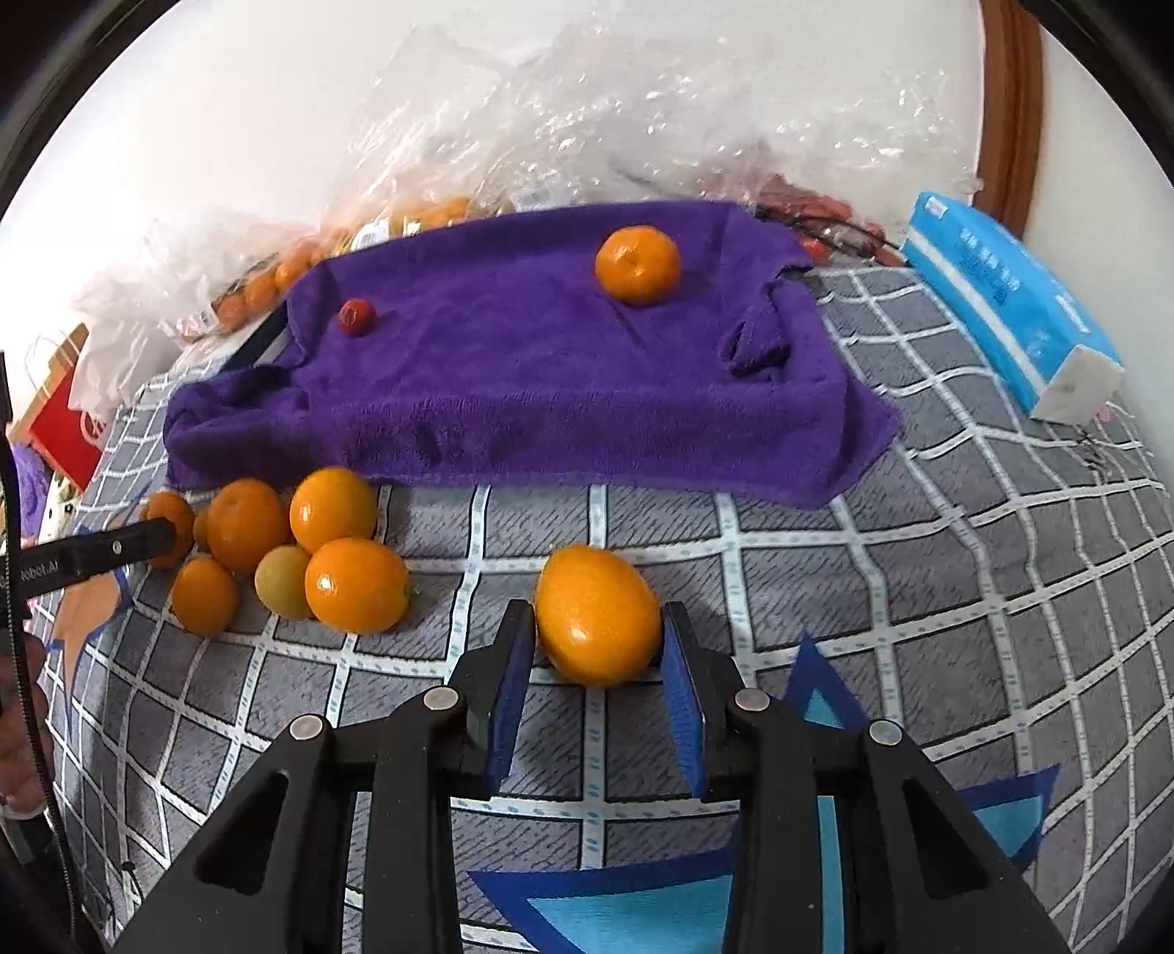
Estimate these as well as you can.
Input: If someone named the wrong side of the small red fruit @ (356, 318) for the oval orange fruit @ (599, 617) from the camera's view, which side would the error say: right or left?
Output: left
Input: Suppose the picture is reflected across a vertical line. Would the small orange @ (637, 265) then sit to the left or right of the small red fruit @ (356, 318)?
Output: left
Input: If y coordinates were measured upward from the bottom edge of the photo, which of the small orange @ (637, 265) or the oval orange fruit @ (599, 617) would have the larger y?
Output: the small orange
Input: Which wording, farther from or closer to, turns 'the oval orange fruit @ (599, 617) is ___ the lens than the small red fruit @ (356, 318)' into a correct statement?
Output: closer to
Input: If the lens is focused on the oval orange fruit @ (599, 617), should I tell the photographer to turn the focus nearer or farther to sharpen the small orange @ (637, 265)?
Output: farther
